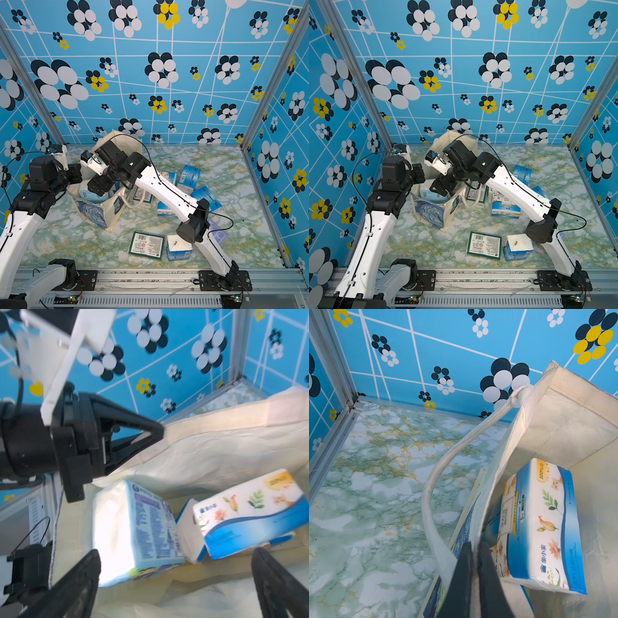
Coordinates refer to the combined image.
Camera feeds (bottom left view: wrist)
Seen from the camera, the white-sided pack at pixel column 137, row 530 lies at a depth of 0.195 metres.
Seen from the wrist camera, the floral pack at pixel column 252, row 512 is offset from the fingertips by 0.097 metres right.
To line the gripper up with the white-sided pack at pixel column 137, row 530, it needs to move 0.040 metres left.
